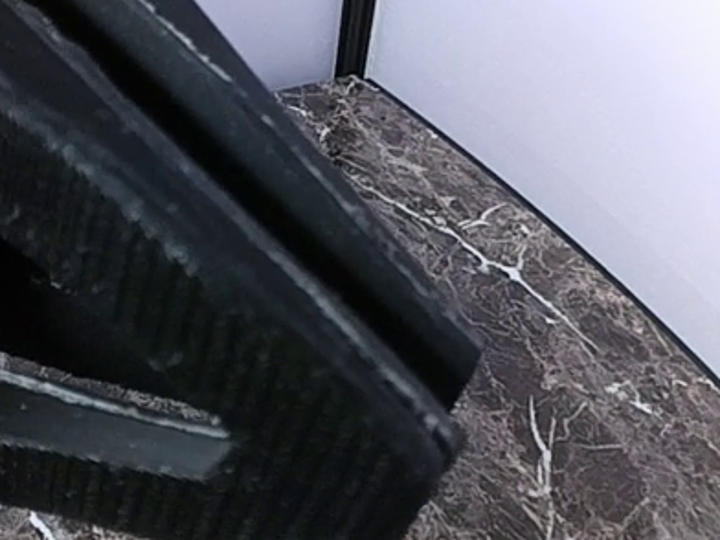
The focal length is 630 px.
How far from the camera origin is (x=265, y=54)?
0.744m

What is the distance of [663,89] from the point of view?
0.494 m

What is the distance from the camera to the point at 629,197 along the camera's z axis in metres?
0.559

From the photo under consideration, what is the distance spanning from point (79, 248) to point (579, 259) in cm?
58.3

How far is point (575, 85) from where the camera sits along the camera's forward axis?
569mm

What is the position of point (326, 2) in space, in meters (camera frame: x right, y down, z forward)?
(-0.037, -0.338, 0.750)

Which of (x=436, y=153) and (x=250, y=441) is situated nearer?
(x=250, y=441)

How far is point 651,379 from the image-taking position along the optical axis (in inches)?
18.90

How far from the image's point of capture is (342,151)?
642mm

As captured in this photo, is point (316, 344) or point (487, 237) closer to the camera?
point (316, 344)

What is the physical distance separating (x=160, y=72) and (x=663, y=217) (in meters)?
0.558

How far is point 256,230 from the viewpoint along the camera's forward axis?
0.152ft

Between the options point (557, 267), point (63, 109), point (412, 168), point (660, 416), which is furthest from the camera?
point (412, 168)

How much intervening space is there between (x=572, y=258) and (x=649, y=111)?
6.12 inches

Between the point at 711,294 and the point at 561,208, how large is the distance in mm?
183

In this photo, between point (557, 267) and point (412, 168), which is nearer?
point (557, 267)

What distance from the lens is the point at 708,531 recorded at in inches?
15.13

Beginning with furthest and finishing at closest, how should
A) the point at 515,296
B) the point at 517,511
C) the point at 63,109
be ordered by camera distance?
the point at 515,296 → the point at 517,511 → the point at 63,109

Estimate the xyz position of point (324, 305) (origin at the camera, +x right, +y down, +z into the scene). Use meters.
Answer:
(-0.003, 0.003, 0.046)

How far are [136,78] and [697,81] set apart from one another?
20.66 inches

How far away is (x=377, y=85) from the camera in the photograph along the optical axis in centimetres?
80.4

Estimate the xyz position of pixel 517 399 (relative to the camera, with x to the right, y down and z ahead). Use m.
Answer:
(0.116, 0.093, 0.445)

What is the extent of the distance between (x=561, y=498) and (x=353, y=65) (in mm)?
611
